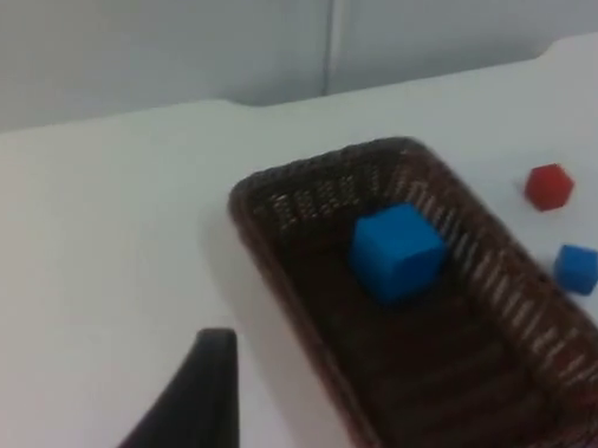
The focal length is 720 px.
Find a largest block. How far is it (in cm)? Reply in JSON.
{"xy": [395, 251], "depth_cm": 54.6}
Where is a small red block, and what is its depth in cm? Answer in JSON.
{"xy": [548, 184], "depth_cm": 65.6}
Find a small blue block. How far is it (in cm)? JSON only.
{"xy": [578, 268], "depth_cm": 58.5}
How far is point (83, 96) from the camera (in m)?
0.738
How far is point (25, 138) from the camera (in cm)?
73.3
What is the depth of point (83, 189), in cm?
68.1
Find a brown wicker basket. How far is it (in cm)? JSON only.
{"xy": [324, 184], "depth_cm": 62.0}
